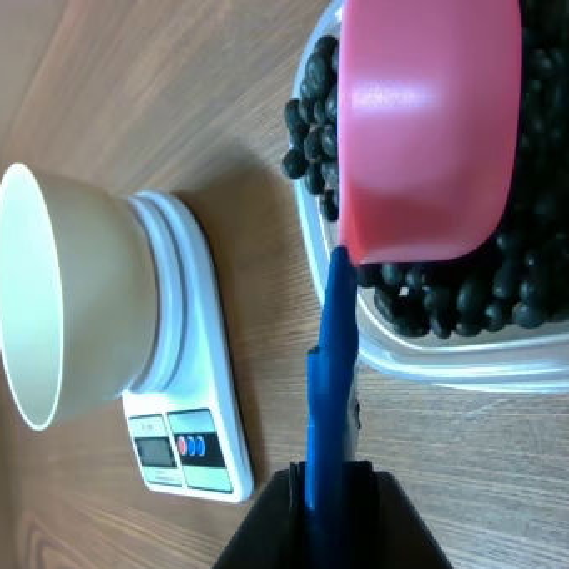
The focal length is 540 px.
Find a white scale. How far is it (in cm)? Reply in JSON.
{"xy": [181, 407], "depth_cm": 36.4}
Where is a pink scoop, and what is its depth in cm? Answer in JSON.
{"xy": [429, 59], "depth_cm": 10.8}
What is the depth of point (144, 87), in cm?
42.0
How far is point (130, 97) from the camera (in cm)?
44.0
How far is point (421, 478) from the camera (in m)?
0.24
